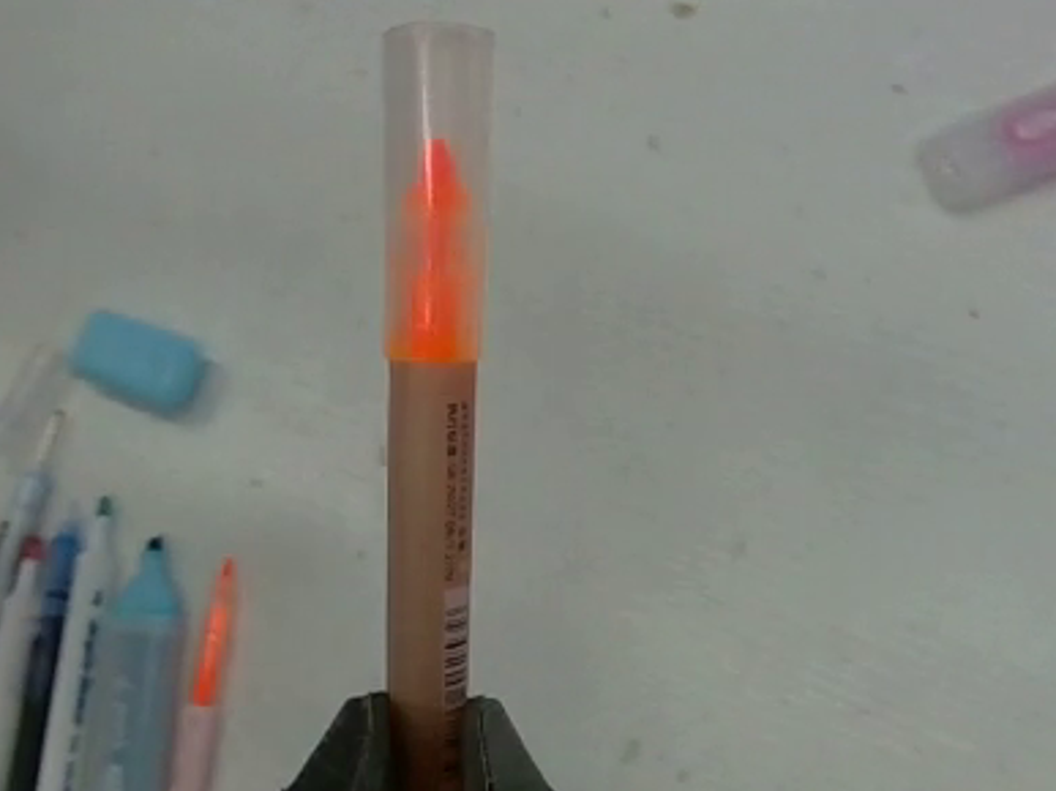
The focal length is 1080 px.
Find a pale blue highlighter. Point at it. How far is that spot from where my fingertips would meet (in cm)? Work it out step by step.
Where the fingertips would meet: at (423, 678), depth ≈ 14.9 cm
Pale blue highlighter: at (135, 675), depth ≈ 31.9 cm
Forward = object depth - fingertip depth = 31.9 - 14.9 = 17.0 cm
Right of the fingertips ≈ -8.7 cm
Down from the fingertips ≈ 1.9 cm
Straight-line distance = √(forward² + right² + down²) = √(17.0² + (-8.7)² + 1.9²) = 19.2 cm
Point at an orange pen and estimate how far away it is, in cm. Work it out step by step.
Location: (432, 61)
Opposite edges: (388, 466), (473, 466)
Size in the image = 473 - 388 = 85 px
True size ≈ 1.0 cm
Distance = focal length × true size / size in the image = 1080 × 1.0 / 85 = 12.7 cm
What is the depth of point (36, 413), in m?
0.356
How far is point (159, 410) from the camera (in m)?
0.347
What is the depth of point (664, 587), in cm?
30.3
